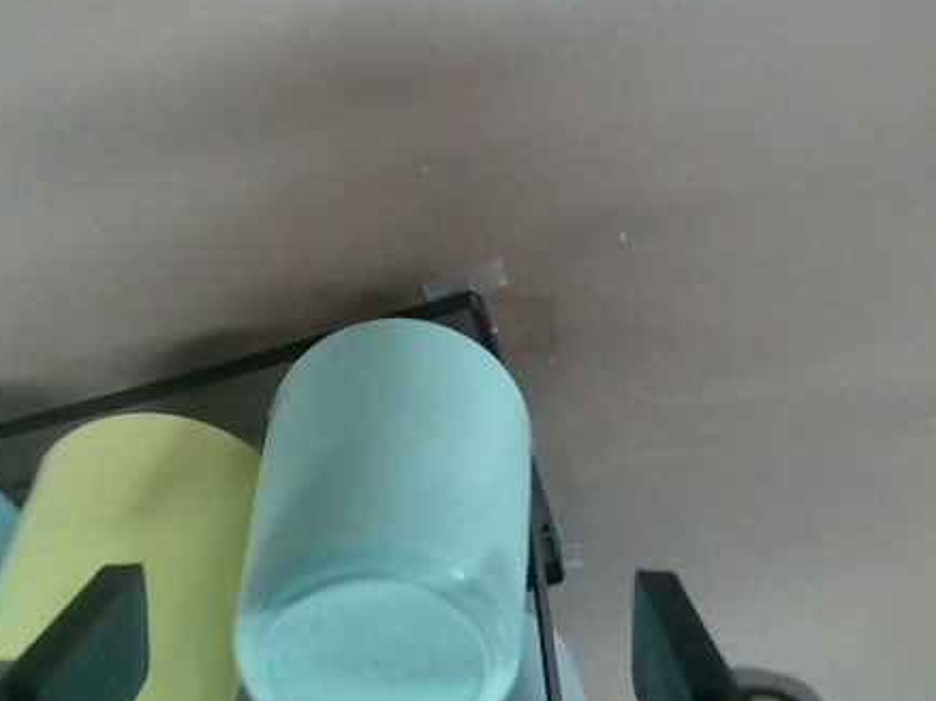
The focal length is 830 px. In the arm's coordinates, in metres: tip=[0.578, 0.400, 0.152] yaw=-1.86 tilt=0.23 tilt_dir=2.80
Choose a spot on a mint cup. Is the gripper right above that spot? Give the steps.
Mint cup: pixel (385, 565)
Where the gripper would land: (397, 588)
Error right in the image ~ -0.001 m
Error up in the image ~ 0.008 m
Image right, in the arm's axes = (cos(yaw), sin(yaw)) = (cos(-1.86), sin(-1.86)) = (-0.285, -0.958)
Image up, in the arm's axes = (-sin(yaw), cos(yaw)) = (0.958, -0.285)
Move = error right * image right + error up * image up = -0.001 * (-0.285, -0.958) + 0.008 * (0.958, -0.285) = (0.008, -0.001) m
Goal = tip + move = (0.578, 0.400) + (0.008, -0.001) = (0.586, 0.399) m
Distance to move = sqrt(0.008**2 + (-0.001)**2) = 0.008 m
Lined up (within 0.02 m)? 0.008 < 0.02, so yes
